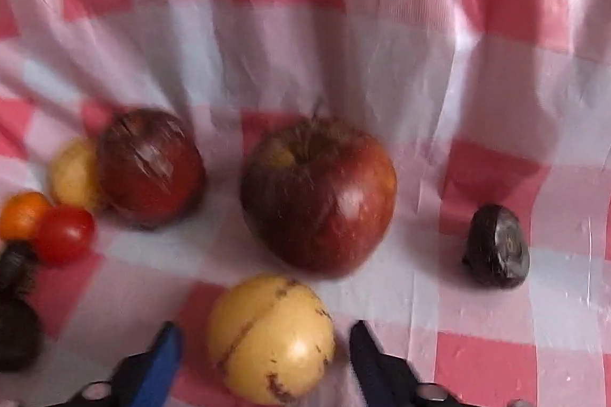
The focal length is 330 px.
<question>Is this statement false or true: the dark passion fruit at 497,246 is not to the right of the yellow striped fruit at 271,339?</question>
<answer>false</answer>
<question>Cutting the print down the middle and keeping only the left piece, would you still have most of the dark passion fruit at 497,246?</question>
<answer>no</answer>
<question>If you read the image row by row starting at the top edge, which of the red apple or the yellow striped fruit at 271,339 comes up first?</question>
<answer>the red apple</answer>
